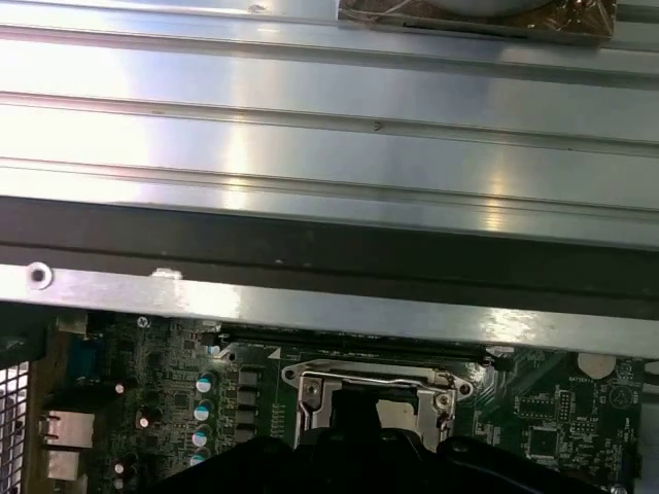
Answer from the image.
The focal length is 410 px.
Does the spot at (312,275) appear closer to the camera than the spot at (350,134) in this picture? Write 1 for yes and 0 for no.

1

Where along the depth axis is the spot at (96,286), counting from the camera? Round it.

approx. 7 cm

Nearer to camera: the spot at (282,416), or the spot at (412,313)?

the spot at (412,313)

Is the spot at (277,350) in excess of 38 cm from the lens? Write 1 for yes and 0 for no.

0

How much distance separates the camera from the spot at (451,324)? Round it.

approx. 7 cm

Compute the norm of the vector from the spot at (277,350) to the spot at (412,313). Round it.

approx. 16 cm

How distant is the spot at (350,134) from the spot at (96,286)? Round it.

approx. 20 cm

Judging from the image, how far is the spot at (451,324) from the spot at (282,416)? Round it.

approx. 17 cm

